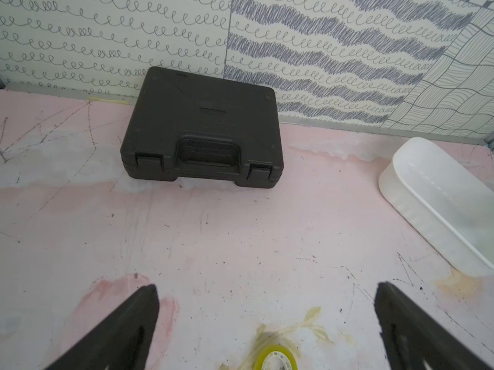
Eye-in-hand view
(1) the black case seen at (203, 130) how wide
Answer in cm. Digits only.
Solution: 22.4
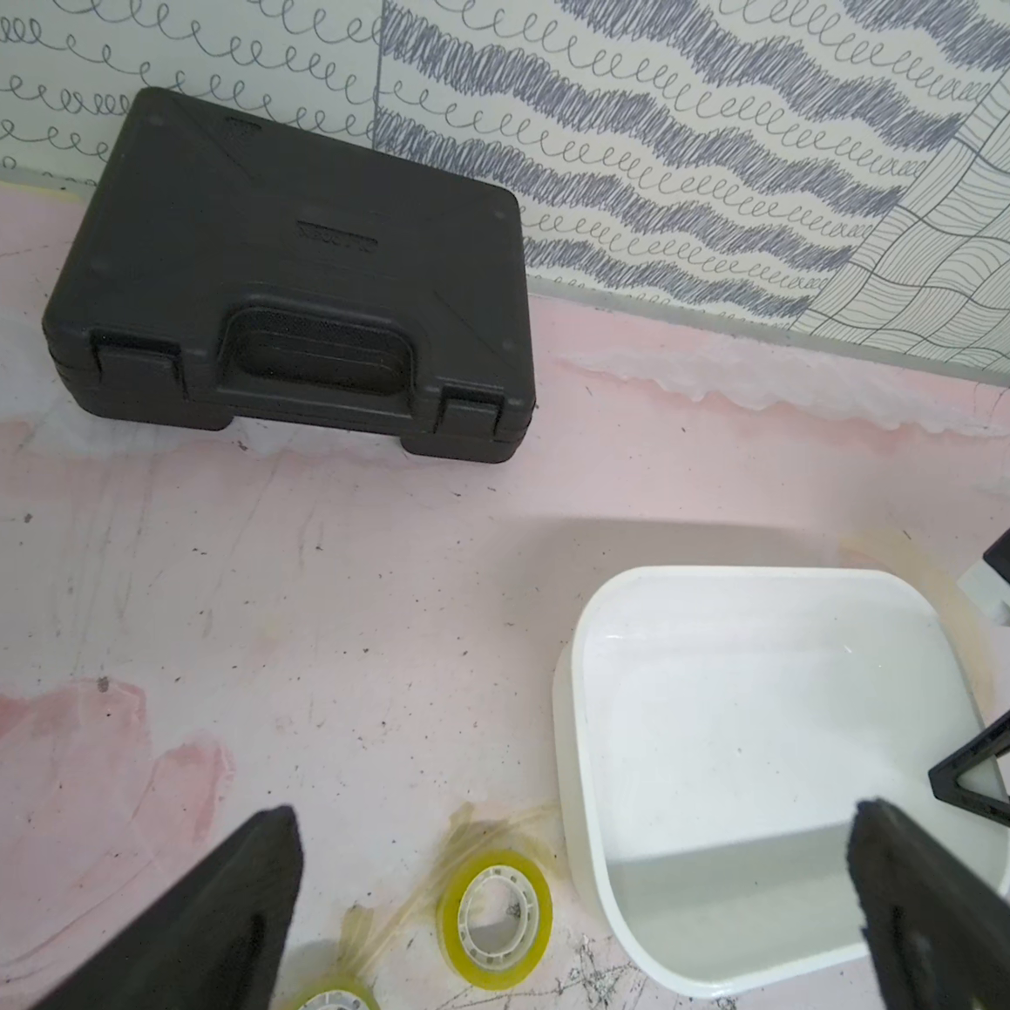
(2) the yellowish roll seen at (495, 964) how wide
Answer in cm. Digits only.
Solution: 4.9
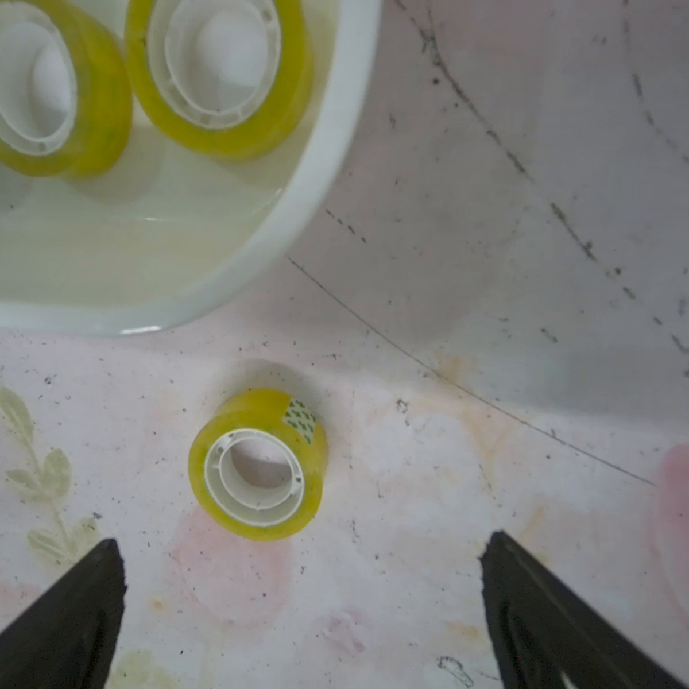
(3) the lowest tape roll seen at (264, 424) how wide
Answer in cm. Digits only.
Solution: 4.7
